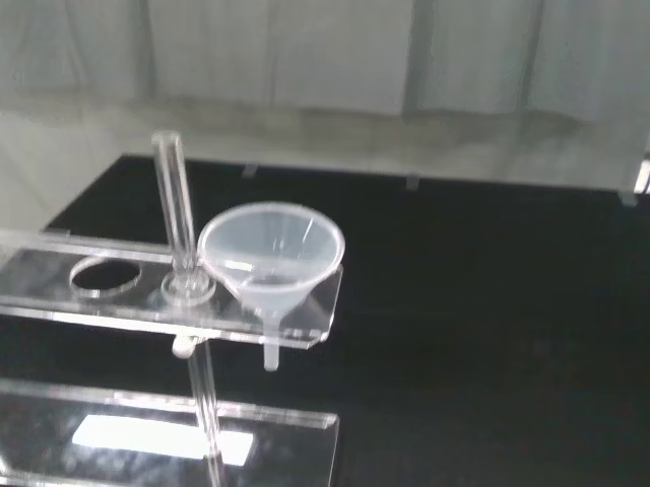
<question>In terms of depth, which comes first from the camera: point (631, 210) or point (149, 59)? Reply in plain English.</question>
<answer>Point (631, 210) and point (149, 59) differ in depth, and the closer of them is point (631, 210).</answer>
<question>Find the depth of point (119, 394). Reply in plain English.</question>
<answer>The distance between the lens and point (119, 394) is 563 millimeters.</answer>
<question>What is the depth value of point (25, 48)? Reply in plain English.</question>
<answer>From the lens, point (25, 48) is about 1197 millimeters away.</answer>
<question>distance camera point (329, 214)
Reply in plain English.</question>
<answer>The depth of point (329, 214) is 837 millimeters.</answer>
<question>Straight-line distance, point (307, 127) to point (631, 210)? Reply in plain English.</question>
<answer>Taking depth into account, point (307, 127) and point (631, 210) are 647 millimeters apart.</answer>
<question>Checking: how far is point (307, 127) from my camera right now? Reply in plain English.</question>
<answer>The range from the camera to point (307, 127) is 1269 millimeters.</answer>
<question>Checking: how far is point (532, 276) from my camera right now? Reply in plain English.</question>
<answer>Point (532, 276) is at a depth of 723 millimeters.</answer>
